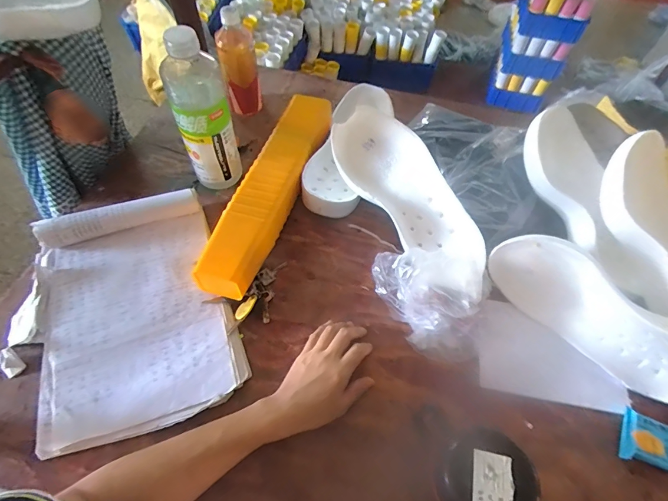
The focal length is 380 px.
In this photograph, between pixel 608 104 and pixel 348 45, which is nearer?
pixel 608 104

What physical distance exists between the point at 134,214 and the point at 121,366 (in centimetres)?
21.4

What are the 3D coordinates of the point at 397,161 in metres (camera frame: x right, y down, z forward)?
(0.097, -0.135, 0.577)

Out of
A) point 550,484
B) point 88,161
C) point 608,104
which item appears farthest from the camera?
point 608,104

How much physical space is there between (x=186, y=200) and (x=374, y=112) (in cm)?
31.2

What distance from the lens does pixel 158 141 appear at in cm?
67.2

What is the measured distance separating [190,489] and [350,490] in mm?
177

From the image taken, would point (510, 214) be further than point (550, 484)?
Yes

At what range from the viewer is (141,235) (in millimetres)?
560

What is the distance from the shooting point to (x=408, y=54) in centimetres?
187.4

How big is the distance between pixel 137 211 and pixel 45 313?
0.172m

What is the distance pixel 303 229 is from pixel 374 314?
0.569 feet

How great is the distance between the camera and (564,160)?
0.585 meters

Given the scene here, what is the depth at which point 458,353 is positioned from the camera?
1.662 ft

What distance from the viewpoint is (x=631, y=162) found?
514 millimetres

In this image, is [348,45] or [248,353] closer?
[248,353]

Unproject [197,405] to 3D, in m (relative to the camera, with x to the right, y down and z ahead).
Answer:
(-0.160, 0.181, 0.444)

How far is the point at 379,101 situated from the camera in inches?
27.69

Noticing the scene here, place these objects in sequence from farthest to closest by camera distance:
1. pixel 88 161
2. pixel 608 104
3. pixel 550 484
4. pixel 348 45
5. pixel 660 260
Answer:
pixel 348 45 → pixel 608 104 → pixel 88 161 → pixel 660 260 → pixel 550 484

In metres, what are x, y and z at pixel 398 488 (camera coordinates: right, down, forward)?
(0.074, 0.274, 0.436)

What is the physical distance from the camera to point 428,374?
0.497 m

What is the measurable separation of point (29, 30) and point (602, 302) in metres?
0.706

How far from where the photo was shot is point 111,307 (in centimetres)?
49.4
